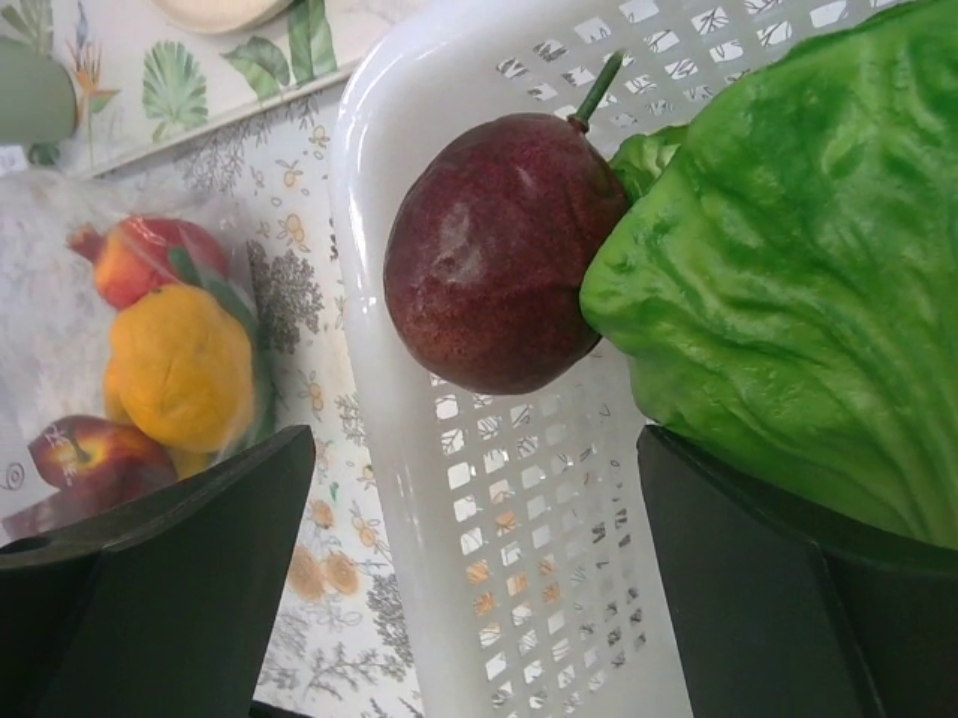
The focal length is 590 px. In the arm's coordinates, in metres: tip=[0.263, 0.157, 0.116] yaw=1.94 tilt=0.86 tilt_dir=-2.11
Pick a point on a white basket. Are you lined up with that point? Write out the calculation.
White basket: at (536, 617)
Going straight down, the gripper lands at: (628, 367)
Offset right in the image ≈ 0.000 m
Offset up in the image ≈ -0.071 m
Image right, in the arm's axes = (cos(yaw), sin(yaw)) = (cos(1.94), sin(1.94)) = (-0.361, 0.933)
Image up, in the arm's axes = (-sin(yaw), cos(yaw)) = (-0.933, -0.361)
Move = offset right × image right + offset up × image up = 0.000 × (-0.361, 0.933) + (-0.071) × (-0.933, -0.361) = (0.066, 0.026) m
Goal = tip + move = (0.263, 0.157) + (0.066, 0.026) = (0.329, 0.183) m
Length of the move = √(0.066² + 0.026²) = 0.071 m
Lined up (within 0.02 m)? 0.071 ≥ 0.02, so no
